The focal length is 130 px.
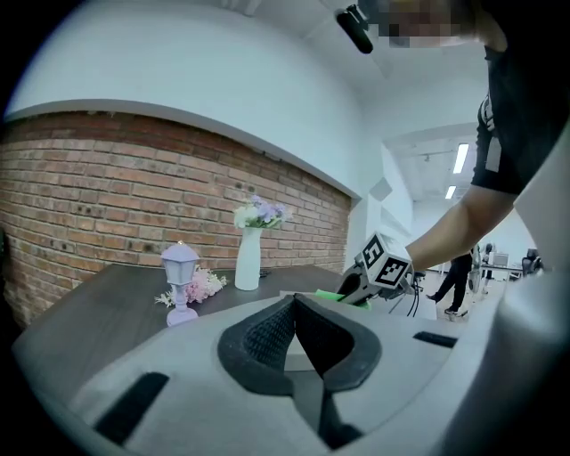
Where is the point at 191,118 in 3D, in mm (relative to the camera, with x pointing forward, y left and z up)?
(406, 423, 478)

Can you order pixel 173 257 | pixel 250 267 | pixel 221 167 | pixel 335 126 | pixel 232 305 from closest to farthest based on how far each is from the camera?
1. pixel 173 257
2. pixel 232 305
3. pixel 250 267
4. pixel 221 167
5. pixel 335 126

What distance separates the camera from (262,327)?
0.07 meters

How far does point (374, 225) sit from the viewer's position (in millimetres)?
1290

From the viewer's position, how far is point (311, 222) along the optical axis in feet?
3.27

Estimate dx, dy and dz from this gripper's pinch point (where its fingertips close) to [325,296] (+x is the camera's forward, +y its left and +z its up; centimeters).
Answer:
(18.0, -7.8, -10.6)

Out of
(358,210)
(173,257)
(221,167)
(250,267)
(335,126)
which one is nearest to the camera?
(173,257)

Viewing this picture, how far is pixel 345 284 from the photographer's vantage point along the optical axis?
30.5 cm

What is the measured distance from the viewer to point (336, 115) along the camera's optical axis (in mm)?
956

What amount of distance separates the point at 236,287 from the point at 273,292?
0.476 feet

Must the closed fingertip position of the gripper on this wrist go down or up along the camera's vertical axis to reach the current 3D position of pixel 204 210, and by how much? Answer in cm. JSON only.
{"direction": "up", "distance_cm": 13.7}

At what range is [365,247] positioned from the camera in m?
0.26

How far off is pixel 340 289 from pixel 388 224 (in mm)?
2727

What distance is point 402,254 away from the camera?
0.20 m

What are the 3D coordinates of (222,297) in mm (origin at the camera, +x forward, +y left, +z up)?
(383, 216, -224)

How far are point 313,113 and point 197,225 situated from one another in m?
1.03

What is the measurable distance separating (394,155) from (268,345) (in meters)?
3.58

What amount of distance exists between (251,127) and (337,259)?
122.6cm

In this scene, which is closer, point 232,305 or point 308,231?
point 232,305

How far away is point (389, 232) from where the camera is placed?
2.46 m

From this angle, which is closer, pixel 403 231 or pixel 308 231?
pixel 308 231

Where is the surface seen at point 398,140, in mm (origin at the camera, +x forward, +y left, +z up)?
(1067, -1196, 962)

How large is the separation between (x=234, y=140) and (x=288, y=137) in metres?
0.29

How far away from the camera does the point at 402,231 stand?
9.761ft

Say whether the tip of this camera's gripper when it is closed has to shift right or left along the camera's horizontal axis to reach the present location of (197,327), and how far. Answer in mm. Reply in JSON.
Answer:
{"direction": "left", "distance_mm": 60}

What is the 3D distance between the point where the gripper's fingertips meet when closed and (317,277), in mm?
674

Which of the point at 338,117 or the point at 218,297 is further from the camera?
the point at 338,117
